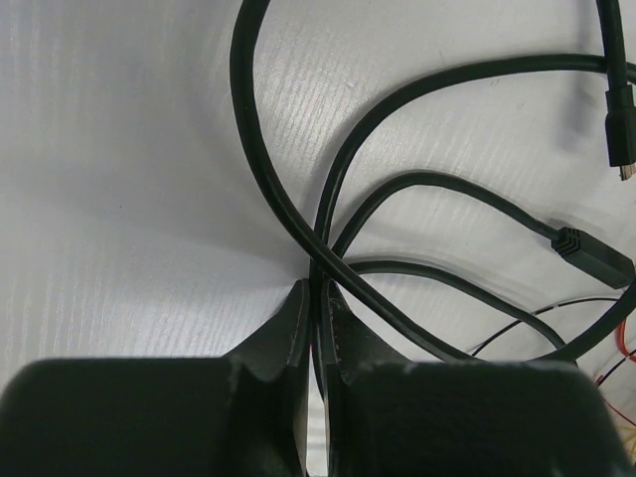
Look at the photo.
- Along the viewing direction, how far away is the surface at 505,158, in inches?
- about 6.1 inches
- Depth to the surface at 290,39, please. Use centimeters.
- about 12.1 centimeters
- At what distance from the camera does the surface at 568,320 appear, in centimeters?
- about 20.3 centimeters
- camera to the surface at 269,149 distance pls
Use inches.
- about 5.3 inches
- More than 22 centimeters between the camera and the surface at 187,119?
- no
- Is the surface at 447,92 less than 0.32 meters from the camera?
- yes
